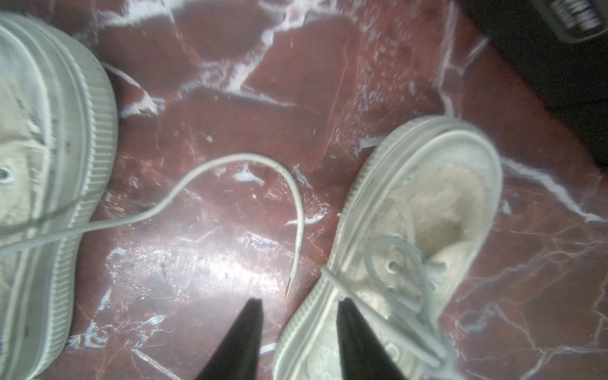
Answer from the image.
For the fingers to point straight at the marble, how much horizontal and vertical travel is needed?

left by 0.2 in; up by 3.2 in

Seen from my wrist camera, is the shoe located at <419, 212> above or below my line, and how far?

up by 0.4 in

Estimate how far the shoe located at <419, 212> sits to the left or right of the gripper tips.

right by 3.1 in

